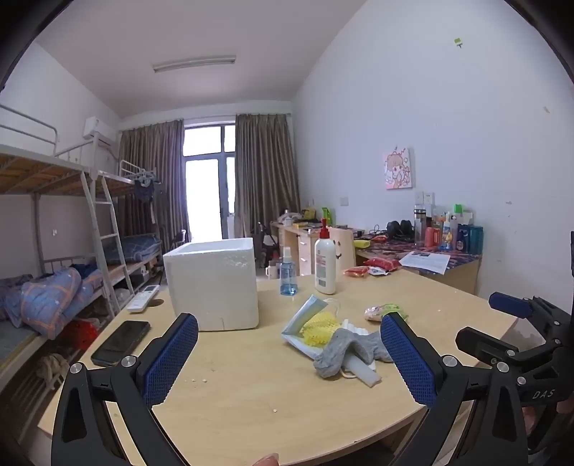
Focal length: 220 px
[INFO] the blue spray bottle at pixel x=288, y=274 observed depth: 58.0 centimetres
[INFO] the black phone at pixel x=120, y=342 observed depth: 30.7 centimetres
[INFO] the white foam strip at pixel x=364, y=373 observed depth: 25.5 centimetres
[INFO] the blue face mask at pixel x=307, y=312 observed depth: 36.2 centimetres
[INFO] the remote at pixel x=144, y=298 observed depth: 51.4 centimetres
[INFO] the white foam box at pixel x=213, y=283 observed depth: 38.7 centimetres
